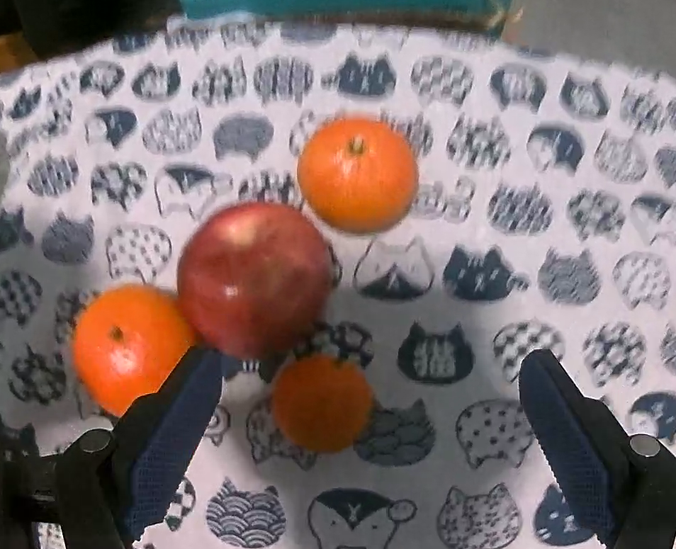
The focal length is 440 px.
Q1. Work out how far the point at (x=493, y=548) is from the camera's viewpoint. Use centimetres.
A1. 17.2 centimetres

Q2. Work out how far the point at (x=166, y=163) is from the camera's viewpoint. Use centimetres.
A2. 26.2 centimetres

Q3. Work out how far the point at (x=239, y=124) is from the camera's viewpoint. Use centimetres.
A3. 27.1 centimetres

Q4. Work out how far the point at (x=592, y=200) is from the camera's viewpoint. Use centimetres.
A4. 24.2 centimetres

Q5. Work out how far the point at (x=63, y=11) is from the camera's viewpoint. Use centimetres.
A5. 44.0 centimetres

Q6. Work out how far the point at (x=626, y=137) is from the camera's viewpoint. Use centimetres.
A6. 24.7 centimetres

